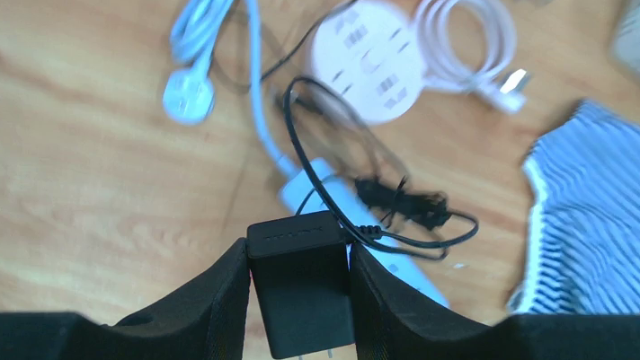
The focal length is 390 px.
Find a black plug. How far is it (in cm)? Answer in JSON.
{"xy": [296, 244], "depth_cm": 13.3}
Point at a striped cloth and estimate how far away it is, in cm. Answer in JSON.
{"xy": [600, 168], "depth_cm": 40.6}
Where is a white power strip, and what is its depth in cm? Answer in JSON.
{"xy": [341, 193], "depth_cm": 30.5}
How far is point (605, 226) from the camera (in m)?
0.408
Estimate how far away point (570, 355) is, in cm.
3.2
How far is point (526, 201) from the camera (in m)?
0.398
